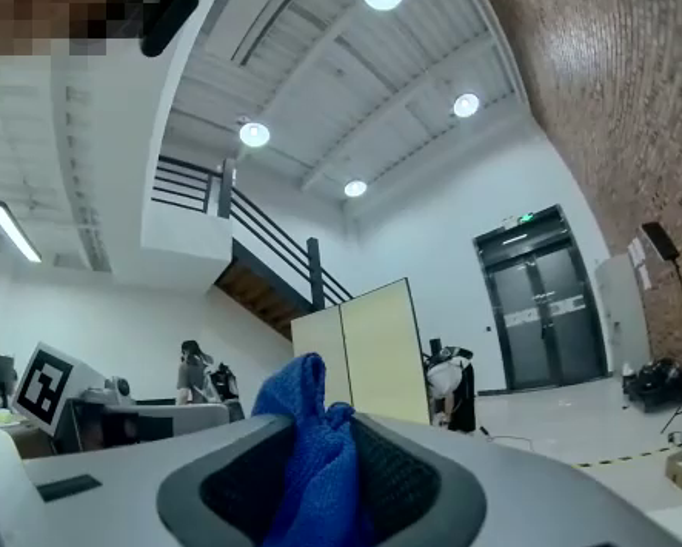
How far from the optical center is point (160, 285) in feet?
9.801

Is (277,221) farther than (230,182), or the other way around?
(277,221)

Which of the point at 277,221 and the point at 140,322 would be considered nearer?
the point at 140,322

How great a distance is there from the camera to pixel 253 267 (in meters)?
3.226

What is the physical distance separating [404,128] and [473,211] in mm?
2490

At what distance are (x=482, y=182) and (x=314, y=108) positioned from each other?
388.8 centimetres

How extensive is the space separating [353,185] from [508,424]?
5.334 meters

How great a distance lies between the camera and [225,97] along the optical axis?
371.9cm

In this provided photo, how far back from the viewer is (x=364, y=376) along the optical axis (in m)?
2.217

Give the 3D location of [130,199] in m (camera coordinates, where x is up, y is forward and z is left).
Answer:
(0.643, 1.418, 1.651)

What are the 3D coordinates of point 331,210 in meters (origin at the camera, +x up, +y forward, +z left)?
(1.815, 6.613, 0.254)

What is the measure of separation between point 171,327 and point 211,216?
1.859 meters

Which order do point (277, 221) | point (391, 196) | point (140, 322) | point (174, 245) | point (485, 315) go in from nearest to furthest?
point (174, 245), point (140, 322), point (485, 315), point (277, 221), point (391, 196)

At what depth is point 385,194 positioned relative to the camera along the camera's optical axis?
6338mm

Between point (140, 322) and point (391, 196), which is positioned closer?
point (140, 322)

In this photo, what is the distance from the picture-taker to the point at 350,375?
2341 mm

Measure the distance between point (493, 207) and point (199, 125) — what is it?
20.965 feet

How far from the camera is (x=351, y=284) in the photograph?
5914mm

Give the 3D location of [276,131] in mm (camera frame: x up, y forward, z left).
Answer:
(3163, 4691, 1372)

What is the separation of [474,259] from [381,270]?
7.620ft

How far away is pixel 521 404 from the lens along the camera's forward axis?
284.6 centimetres

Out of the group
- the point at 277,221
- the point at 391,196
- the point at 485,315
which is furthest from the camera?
the point at 391,196

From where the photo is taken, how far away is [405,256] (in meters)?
5.699
